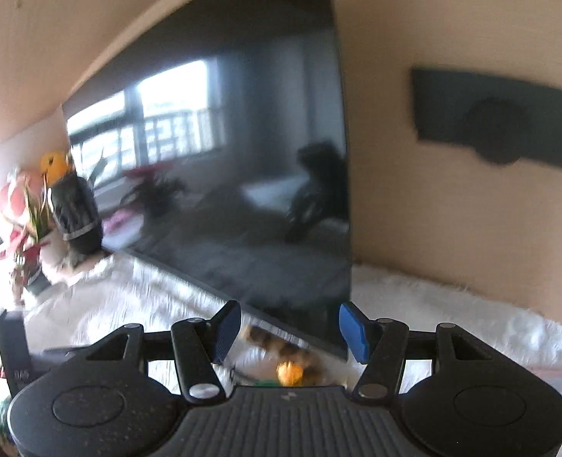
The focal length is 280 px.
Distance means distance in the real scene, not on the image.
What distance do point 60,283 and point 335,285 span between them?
0.764 m

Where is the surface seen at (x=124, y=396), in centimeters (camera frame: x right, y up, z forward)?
(-3.6, -3.7, 5.0)

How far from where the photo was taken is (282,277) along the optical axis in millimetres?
304

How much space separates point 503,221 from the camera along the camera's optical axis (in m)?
0.244

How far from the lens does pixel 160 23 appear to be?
0.242 meters

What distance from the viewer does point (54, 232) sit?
0.771 meters

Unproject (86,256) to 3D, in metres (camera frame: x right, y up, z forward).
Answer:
(-0.601, -0.076, 0.741)

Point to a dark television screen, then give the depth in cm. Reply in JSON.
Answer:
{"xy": [247, 172], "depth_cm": 26.6}

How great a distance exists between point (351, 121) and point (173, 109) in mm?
200

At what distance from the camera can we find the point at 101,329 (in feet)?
1.555

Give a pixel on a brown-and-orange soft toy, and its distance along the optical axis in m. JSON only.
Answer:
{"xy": [291, 366], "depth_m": 0.330}

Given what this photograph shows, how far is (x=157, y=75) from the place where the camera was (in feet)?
0.917

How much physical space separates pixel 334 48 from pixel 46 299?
0.841 metres

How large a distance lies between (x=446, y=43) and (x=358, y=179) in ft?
0.640

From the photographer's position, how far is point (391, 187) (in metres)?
0.318

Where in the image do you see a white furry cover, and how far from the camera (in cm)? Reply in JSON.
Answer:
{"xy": [458, 307], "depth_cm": 30.6}

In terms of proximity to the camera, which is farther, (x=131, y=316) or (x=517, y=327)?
(x=131, y=316)

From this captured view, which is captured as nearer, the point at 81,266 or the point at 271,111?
the point at 271,111

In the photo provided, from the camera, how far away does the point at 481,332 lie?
278mm

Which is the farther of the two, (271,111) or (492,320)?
(492,320)
